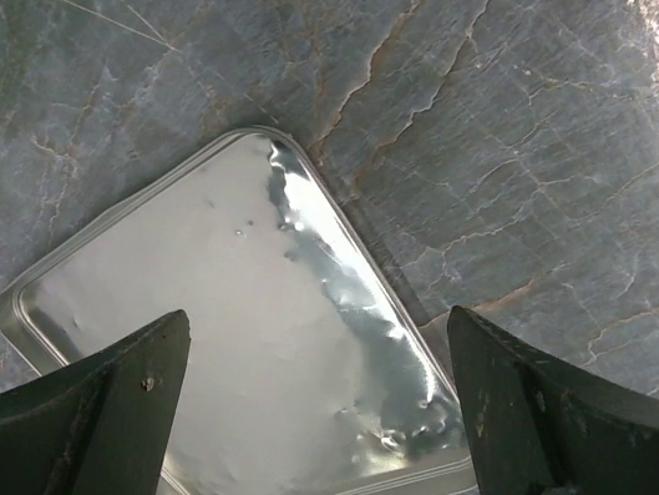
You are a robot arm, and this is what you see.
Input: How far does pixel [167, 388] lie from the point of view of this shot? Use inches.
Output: 5.0 inches
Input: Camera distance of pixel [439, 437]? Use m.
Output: 0.220 meters
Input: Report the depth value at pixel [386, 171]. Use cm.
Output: 17.3 centimeters
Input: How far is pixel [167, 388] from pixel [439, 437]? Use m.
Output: 0.140 meters
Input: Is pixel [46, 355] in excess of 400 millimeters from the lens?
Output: no
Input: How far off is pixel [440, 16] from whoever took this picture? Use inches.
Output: 5.9 inches
